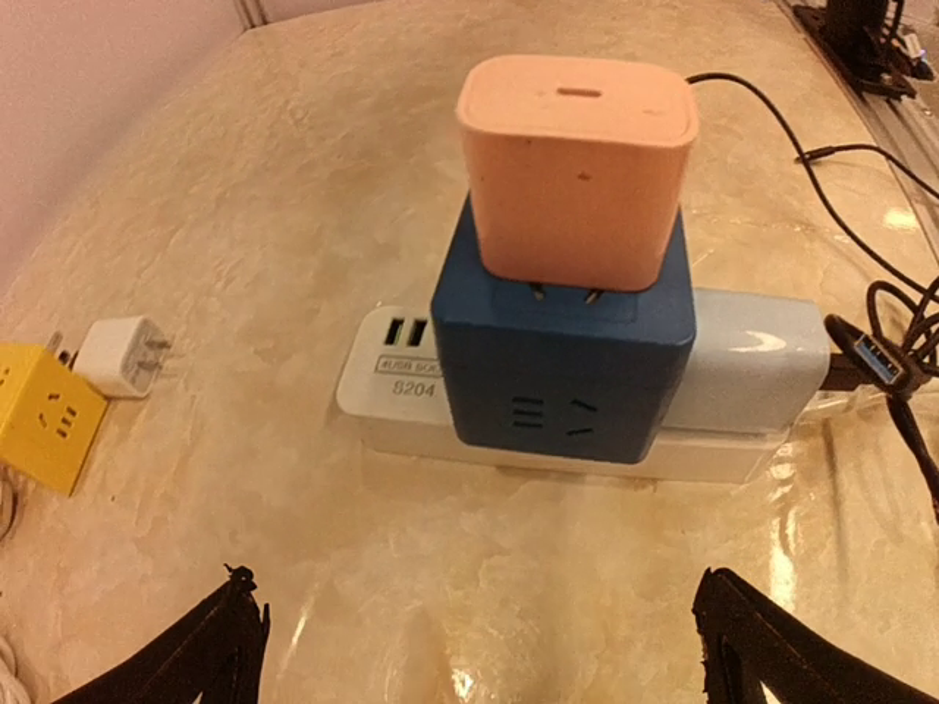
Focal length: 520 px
[request] Which direction and how far sideways to align the fingertips with the white charger at x=119, y=360, in millimetres?
[reply] Left 178 millimetres
[request] In the direction the gripper is pointing, how far off is the white charger at x=119, y=360, in millimetres?
[reply] 135 millimetres
